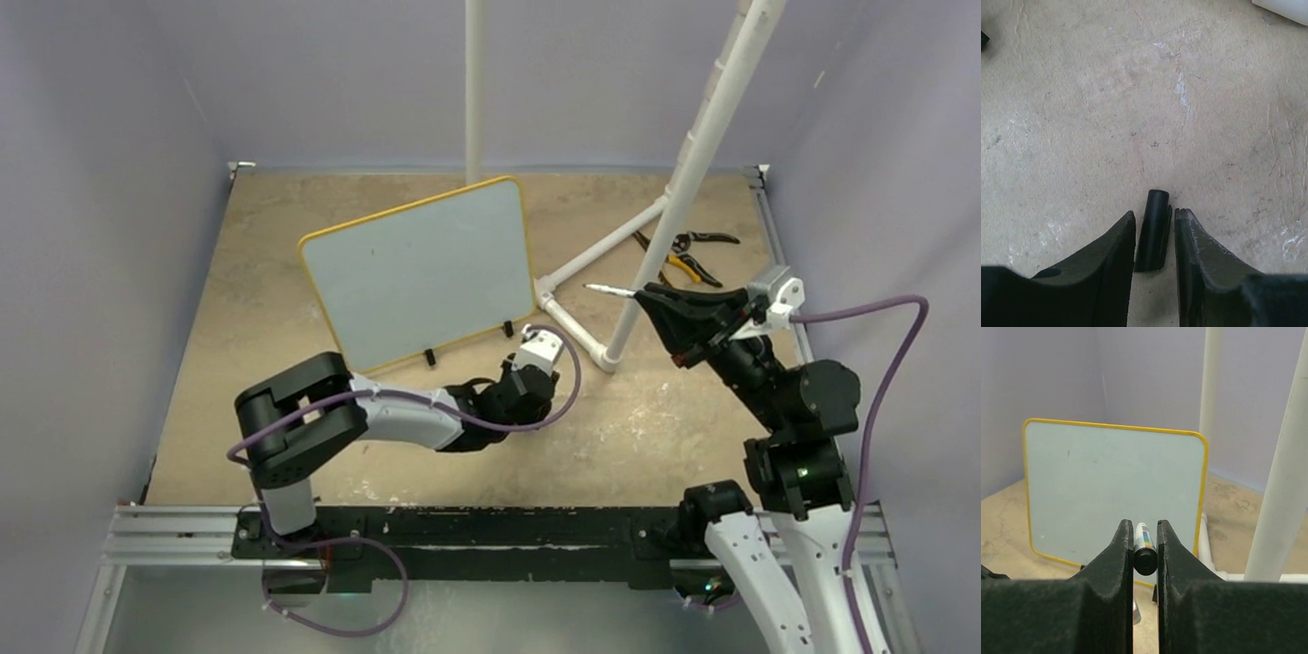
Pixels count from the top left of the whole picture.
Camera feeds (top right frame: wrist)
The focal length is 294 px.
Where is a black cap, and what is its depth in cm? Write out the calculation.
Pixel: (1153, 235)
Opposite edges: (1147, 271), (1163, 190)
Size in the image = sqrt((1163 - 1147)^2 + (271 - 190)^2) = 83 px
Real size: about 4.2 cm
Distance = focal length * real size / size in the image = 294 * 4.2 / 83 = 14.9 cm
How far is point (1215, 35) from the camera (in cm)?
16.7
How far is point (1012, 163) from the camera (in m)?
0.153
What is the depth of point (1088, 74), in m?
0.160
